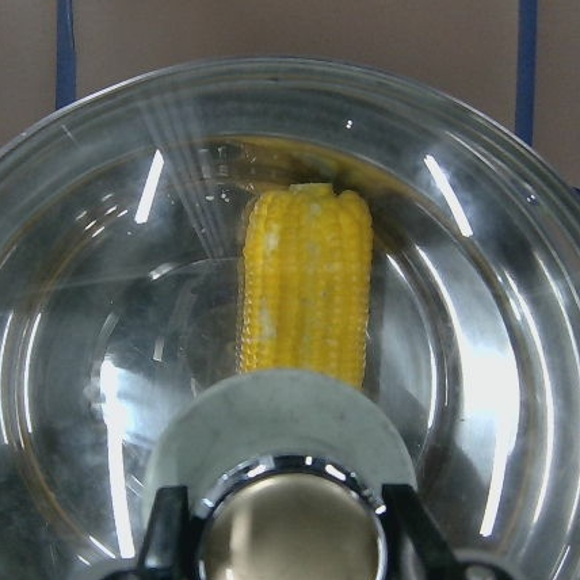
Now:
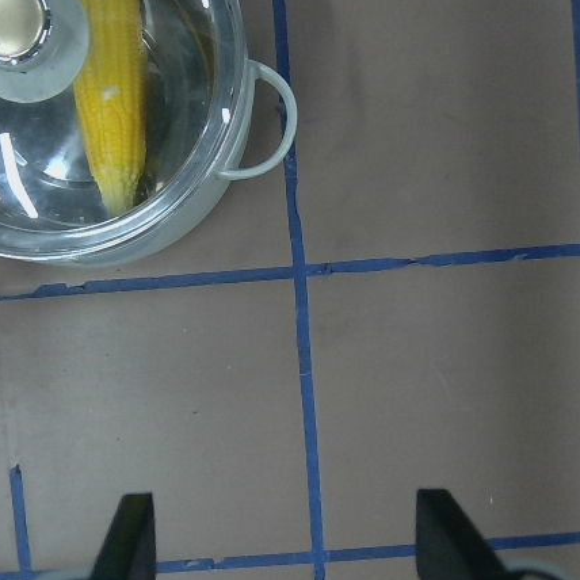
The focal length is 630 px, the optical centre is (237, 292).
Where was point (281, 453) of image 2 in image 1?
out of view
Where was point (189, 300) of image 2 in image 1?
out of view
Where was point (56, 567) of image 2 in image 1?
out of view
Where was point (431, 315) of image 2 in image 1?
out of view
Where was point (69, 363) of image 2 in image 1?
out of view
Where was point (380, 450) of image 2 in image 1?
out of view
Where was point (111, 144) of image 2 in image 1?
hidden
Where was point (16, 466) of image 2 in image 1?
out of view
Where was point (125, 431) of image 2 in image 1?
out of view
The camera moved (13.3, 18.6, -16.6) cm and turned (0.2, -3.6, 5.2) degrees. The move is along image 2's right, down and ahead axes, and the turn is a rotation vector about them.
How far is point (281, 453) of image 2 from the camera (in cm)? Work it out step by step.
In image 1: out of view, so can't triangulate
Estimated depth ≈ 51.4 cm
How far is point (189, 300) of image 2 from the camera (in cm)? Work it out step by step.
In image 1: out of view, so can't triangulate
Estimated depth ≈ 50.7 cm
